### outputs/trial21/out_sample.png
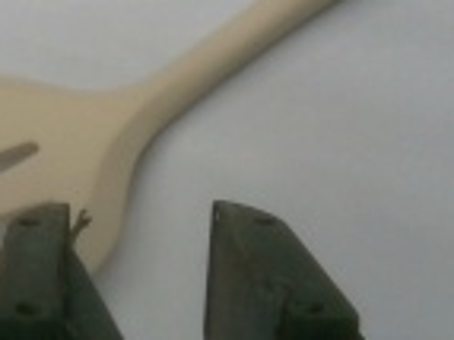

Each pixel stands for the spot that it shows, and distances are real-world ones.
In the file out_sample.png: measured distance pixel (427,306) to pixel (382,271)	14 millimeters
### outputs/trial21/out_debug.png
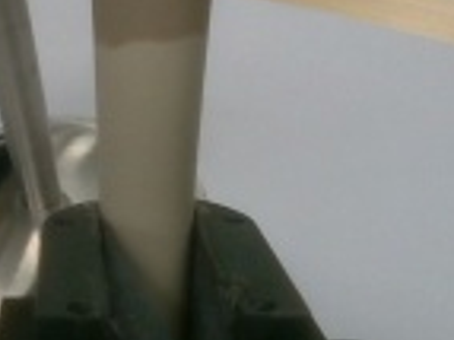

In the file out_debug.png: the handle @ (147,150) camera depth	91 millimeters
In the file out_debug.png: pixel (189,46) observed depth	87 millimeters
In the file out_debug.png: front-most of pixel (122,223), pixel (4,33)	pixel (122,223)
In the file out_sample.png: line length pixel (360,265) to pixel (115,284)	67 millimeters
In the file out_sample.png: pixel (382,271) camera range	199 millimeters
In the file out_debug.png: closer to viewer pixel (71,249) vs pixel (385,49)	pixel (71,249)
